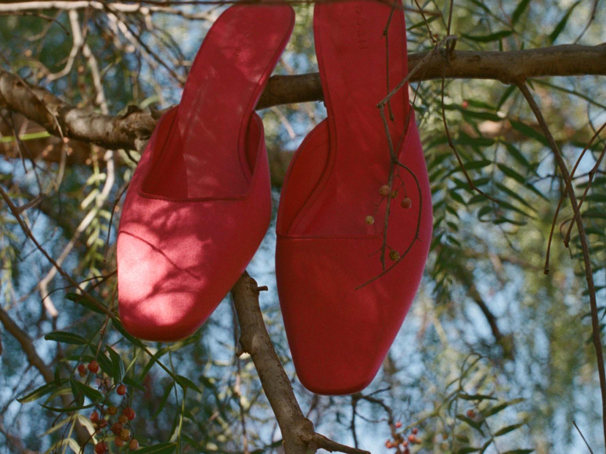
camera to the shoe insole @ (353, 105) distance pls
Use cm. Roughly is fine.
About 75 cm.

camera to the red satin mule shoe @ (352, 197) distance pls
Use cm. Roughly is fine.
About 73 cm.

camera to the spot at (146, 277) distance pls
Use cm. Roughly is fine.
About 62 cm.

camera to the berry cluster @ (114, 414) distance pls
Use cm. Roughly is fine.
About 62 cm.

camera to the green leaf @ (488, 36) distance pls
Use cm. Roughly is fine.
About 76 cm.

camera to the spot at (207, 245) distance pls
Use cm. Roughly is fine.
About 63 cm.

